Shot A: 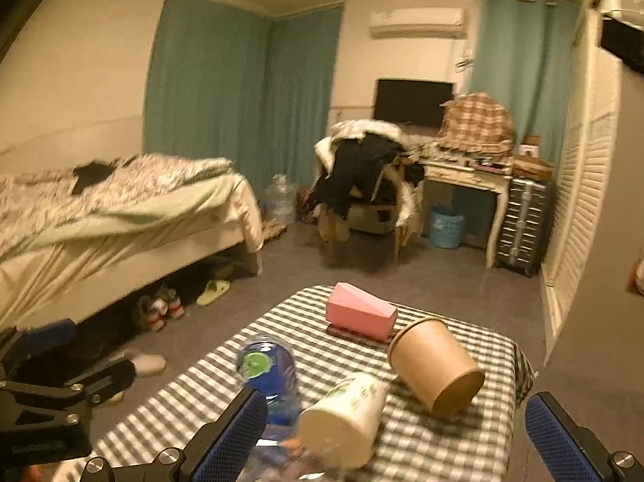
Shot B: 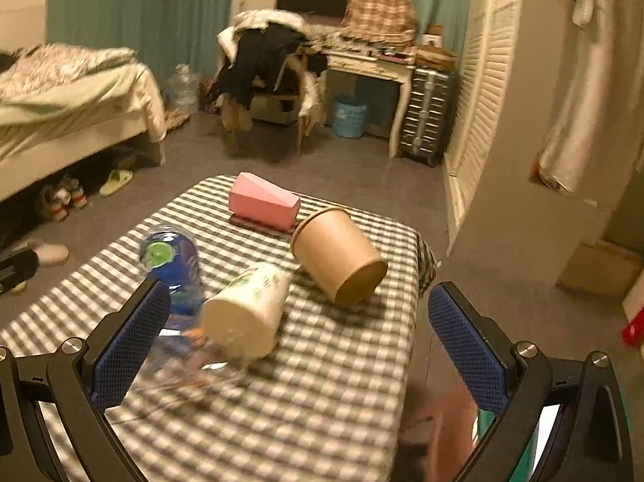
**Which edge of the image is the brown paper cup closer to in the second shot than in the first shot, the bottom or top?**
Top.

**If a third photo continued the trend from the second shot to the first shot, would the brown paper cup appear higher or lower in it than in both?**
Lower.

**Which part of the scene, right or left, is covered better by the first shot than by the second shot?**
Left.

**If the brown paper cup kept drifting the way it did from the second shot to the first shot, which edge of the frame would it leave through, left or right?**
Right.

